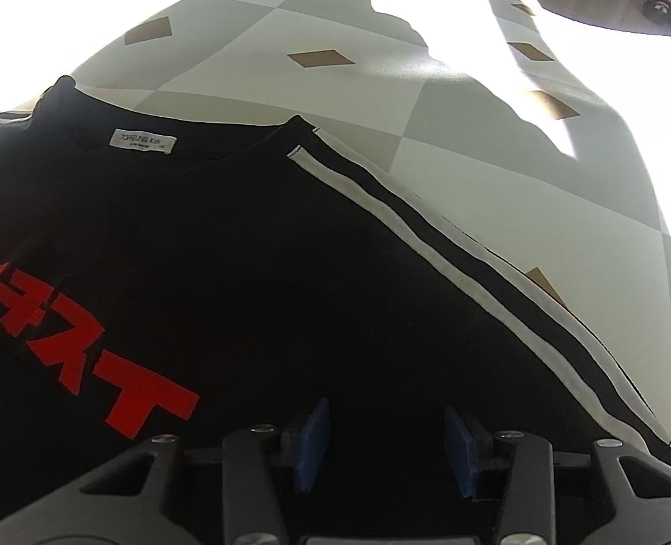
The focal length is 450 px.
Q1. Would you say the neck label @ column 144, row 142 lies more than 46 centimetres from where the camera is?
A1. no

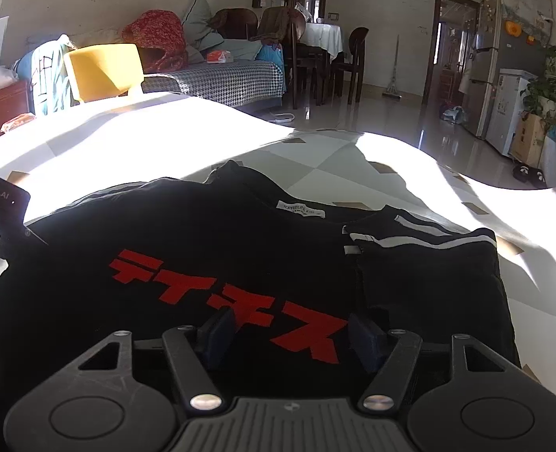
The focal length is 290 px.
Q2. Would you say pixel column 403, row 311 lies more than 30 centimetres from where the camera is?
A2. no

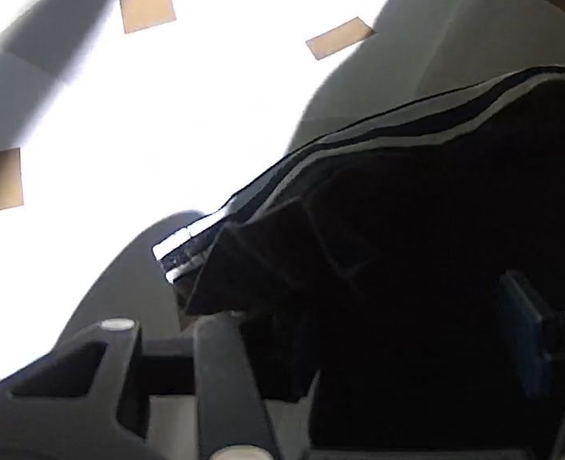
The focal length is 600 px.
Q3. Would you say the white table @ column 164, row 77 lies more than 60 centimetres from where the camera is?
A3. no

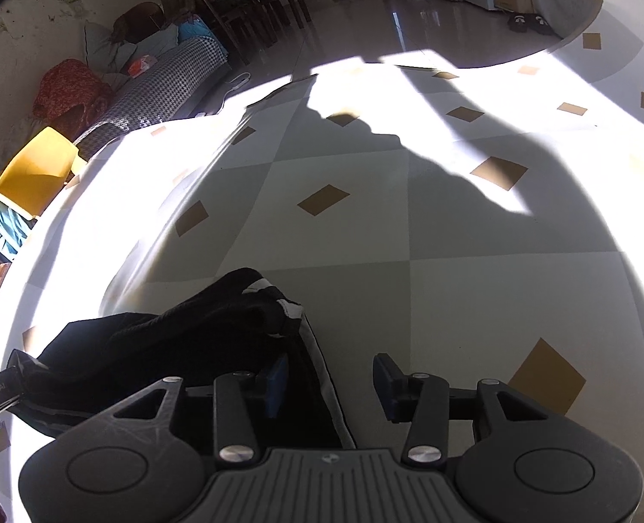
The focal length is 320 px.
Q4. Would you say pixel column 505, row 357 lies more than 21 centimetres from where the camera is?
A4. no

